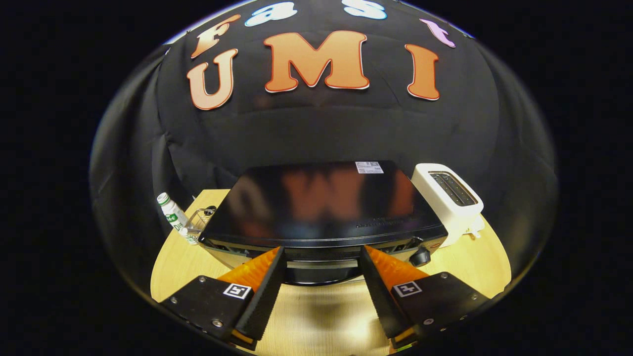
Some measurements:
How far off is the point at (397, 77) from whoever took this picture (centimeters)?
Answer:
39.6 centimeters.
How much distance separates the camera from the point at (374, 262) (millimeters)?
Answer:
107 millimeters.
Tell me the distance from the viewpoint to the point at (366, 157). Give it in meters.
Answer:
0.590 meters.
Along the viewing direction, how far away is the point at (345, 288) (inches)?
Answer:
9.6 inches.
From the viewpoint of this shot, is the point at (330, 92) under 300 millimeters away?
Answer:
No.
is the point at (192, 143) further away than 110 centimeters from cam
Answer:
No.
